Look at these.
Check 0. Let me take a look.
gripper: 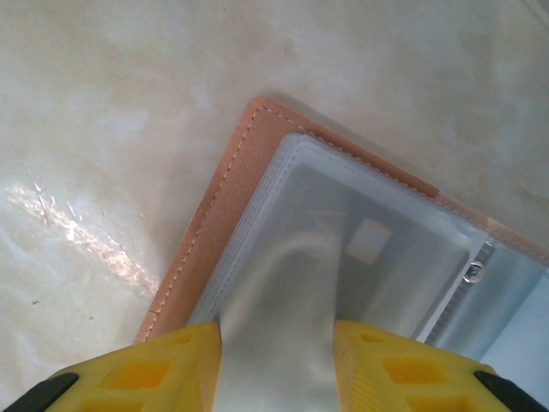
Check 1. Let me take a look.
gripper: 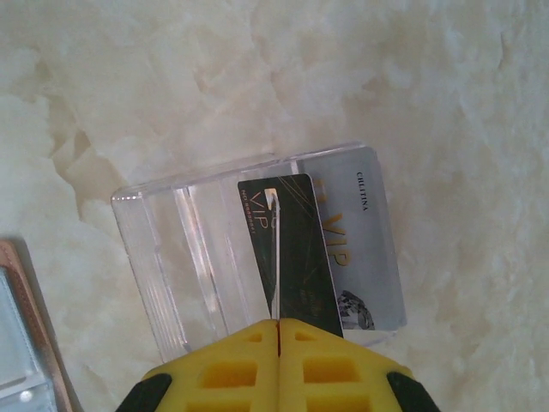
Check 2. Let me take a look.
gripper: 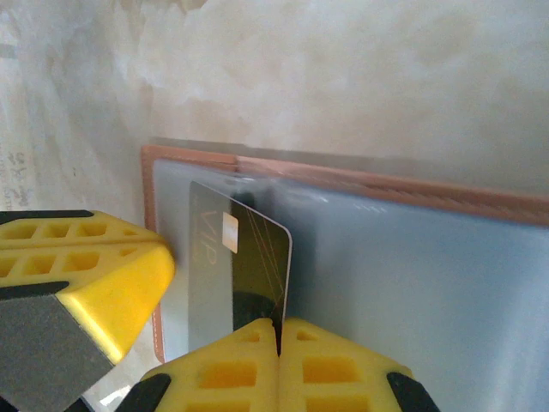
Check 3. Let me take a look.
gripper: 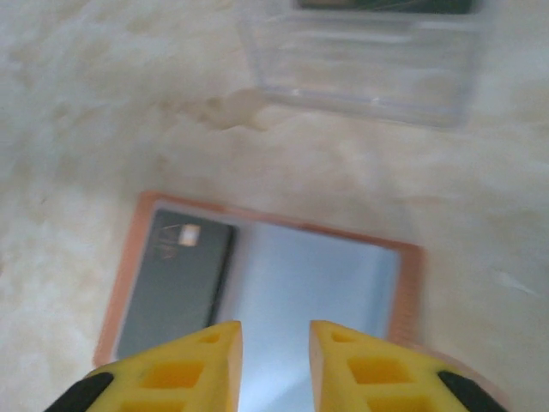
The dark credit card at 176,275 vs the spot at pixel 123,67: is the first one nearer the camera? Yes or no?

yes

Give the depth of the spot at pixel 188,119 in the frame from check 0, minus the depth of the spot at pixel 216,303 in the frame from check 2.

-2.1 cm

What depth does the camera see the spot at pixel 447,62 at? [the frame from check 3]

16.2 cm

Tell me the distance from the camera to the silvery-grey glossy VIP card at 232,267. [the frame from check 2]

10.6 cm

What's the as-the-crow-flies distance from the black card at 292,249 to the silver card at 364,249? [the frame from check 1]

3.5 cm

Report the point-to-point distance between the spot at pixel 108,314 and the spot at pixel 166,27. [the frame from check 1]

16.0 cm

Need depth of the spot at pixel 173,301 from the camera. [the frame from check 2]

14.2 cm

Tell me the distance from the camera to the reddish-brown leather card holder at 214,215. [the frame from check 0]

9.7 cm

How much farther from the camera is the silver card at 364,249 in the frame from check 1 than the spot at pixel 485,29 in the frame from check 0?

6.5 cm

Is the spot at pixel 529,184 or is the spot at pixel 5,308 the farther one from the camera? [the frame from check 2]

the spot at pixel 5,308

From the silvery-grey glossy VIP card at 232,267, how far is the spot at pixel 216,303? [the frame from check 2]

1.8 cm

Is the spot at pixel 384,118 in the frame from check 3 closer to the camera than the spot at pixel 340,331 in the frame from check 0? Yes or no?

no

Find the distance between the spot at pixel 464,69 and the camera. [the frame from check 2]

6.6 cm

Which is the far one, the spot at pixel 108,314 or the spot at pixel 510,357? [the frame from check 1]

the spot at pixel 510,357

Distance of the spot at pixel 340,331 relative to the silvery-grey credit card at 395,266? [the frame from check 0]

2.6 cm

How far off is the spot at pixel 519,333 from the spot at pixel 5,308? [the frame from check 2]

12.2 cm

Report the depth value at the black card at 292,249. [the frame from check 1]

15.9 cm

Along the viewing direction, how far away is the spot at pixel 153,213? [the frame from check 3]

20.3 cm

